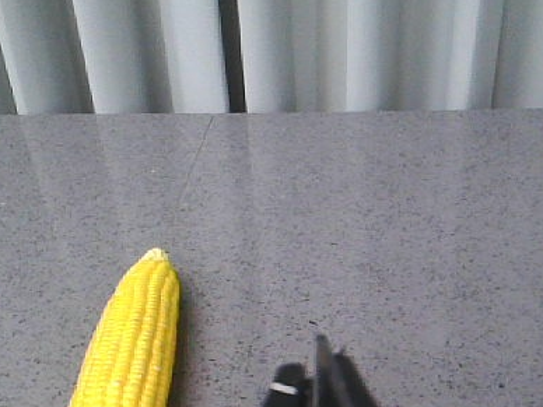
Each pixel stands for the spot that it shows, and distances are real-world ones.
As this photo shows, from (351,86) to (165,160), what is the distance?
0.722 feet

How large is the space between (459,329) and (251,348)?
137 mm

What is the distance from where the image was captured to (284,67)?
2.498ft

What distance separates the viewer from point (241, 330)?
0.456 m

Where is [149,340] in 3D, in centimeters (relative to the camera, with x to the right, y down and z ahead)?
(-6.8, 7.7, 38.8)

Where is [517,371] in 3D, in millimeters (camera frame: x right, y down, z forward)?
(148, 101, 408)

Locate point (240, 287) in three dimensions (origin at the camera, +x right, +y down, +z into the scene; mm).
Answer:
(-23, 61, 497)

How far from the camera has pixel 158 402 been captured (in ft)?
1.185

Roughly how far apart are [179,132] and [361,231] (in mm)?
269

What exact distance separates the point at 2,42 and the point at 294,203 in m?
0.384

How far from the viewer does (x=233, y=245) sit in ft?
1.786

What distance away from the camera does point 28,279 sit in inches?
20.40

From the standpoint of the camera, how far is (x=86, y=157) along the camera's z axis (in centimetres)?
69.3

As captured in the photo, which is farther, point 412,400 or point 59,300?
point 59,300

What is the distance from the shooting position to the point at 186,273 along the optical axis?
20.32 inches

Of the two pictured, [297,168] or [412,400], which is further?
[297,168]

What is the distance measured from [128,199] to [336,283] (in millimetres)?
221

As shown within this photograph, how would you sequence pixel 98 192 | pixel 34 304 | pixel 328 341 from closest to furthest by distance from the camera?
pixel 328 341
pixel 34 304
pixel 98 192

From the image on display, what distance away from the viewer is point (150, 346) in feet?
1.263

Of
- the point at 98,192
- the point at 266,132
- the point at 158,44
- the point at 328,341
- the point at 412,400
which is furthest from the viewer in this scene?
the point at 158,44

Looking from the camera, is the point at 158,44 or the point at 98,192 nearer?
the point at 98,192

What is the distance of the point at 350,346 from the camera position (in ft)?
1.431

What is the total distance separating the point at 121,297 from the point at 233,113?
0.388 metres
